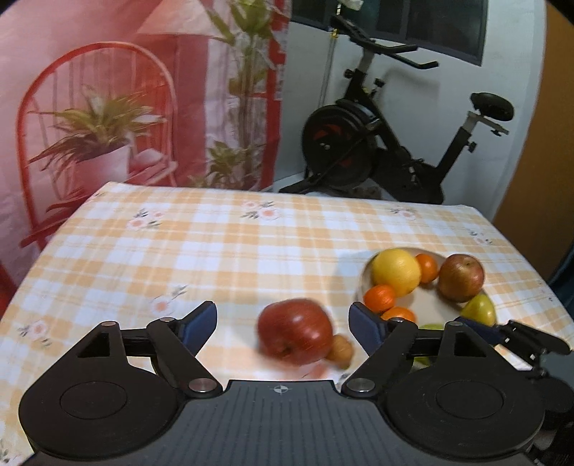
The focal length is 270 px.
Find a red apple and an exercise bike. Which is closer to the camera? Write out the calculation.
Red apple: pixel (293, 329), depth ≈ 20.0 cm
Exercise bike: pixel (343, 154), depth ≈ 131.1 cm
Depths: 20.0 < 131.1
Answer: red apple
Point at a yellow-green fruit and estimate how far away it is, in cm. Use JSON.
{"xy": [395, 267], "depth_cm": 27.4}
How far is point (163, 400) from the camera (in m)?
0.050
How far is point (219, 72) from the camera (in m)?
0.637
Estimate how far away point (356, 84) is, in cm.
110.6
